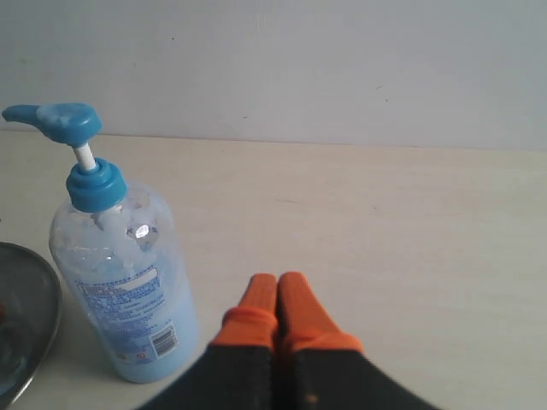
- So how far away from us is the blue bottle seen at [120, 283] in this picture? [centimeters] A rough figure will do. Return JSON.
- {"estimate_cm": 29}
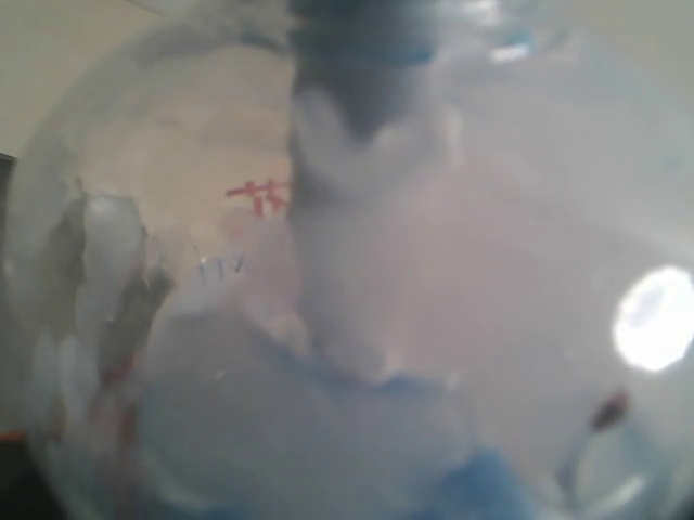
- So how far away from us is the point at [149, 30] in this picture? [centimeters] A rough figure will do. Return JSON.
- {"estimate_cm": 38}
